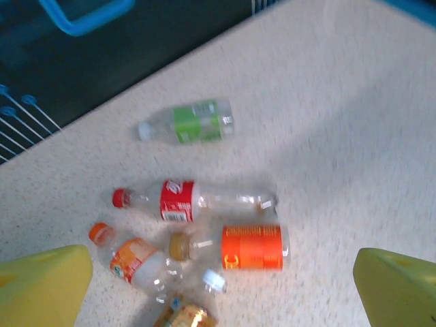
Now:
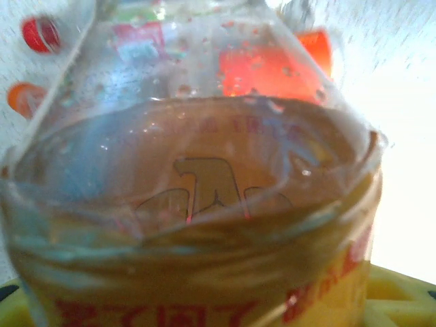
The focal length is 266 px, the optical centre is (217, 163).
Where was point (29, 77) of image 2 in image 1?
[102, 216]
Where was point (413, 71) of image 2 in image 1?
[340, 253]
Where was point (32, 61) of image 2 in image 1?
[106, 206]
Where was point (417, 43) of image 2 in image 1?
[342, 235]
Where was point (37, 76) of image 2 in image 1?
[106, 216]
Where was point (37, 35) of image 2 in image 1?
[120, 200]
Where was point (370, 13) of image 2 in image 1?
[314, 213]
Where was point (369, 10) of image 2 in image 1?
[314, 210]
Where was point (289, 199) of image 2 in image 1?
out of view
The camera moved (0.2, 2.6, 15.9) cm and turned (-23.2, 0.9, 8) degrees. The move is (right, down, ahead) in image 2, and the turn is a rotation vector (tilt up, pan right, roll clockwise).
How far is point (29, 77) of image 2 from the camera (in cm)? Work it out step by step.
Match in image 1: (102, 216)
Lens distortion: small
With the camera's turn undone = (102, 216) rotated by (23.2, -0.9, -8) degrees = (99, 123)
Shift in x = 99 − 29 = 70 px
Pixels from centre = 99 − 217 = -118 px
Depth = (focal length × move right − pixels from centre × move ahead) ÷ shift = (266 × 0.2 − (-118) × 15.9) ÷ 70 = (53.2 − (-1876.2)) ÷ 70 = 1929.4 ÷ 70 = 27.6 cm
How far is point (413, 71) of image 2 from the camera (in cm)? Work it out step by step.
Match in image 1: (340, 253)
Lens distortion: small
With the camera's turn undone = (340, 253) rotated by (23.2, -0.9, -8) degrees = (334, 125)
Shift in x = 334 − 413 = -79 px
Pixels from centre = 334 − 217 = 117 px
Depth = (focal length × move right − pixels from centre × move ahead) ÷ shift = (266 × 0.2 − 117 × 15.9) ÷ (-79) = (53.2 − 1860.3) ÷ (-79) = -1807.1 ÷ (-79) = 22.9 cm
